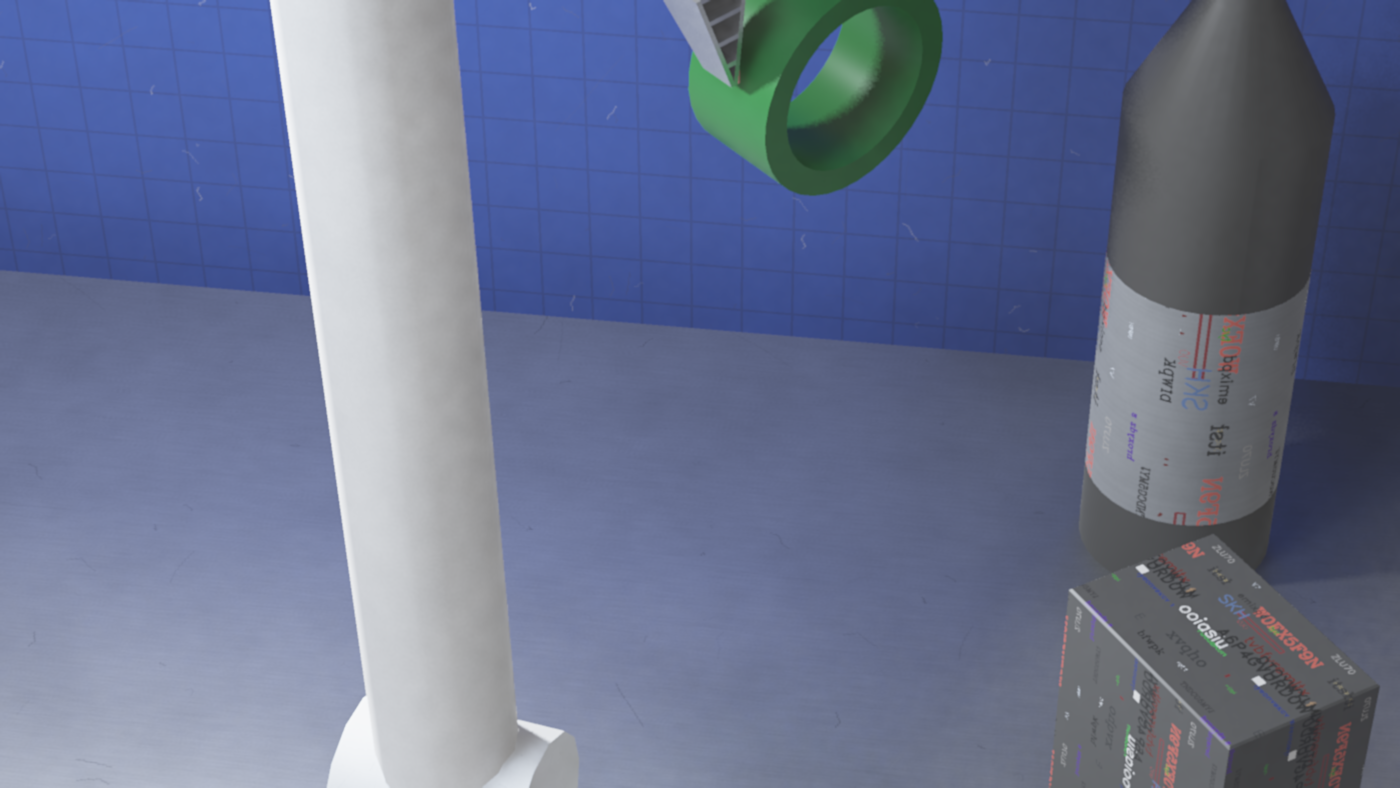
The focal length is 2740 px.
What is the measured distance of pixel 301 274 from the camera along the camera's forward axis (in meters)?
1.50

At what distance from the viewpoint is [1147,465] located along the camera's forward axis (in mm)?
1213

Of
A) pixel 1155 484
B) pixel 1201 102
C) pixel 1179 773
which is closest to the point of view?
pixel 1179 773

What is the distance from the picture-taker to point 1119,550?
1.25 m

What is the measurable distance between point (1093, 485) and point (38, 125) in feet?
1.99

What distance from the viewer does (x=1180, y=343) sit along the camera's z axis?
116.8 centimetres

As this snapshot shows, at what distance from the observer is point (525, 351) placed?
1.40 metres

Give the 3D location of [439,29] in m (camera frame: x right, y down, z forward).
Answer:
(-0.065, -0.091, 0.686)

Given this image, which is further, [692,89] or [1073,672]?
[692,89]

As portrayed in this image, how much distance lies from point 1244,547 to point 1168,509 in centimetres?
4.8

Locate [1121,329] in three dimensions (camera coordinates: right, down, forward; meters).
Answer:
(0.183, -0.028, 1.188)

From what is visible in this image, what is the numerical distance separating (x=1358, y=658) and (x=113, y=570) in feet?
1.86

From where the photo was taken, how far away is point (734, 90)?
111.2cm

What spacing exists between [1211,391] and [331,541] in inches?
16.21

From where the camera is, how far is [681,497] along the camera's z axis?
1306mm

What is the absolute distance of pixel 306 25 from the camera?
67.4 cm

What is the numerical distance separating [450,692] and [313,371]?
23.23 inches

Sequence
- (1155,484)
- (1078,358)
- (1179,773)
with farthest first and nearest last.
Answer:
1. (1078,358)
2. (1155,484)
3. (1179,773)

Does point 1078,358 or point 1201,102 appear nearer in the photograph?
point 1201,102

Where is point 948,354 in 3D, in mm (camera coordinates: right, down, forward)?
(127, -20, 1397)

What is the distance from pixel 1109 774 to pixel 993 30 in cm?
47.1

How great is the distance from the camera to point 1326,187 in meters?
1.37
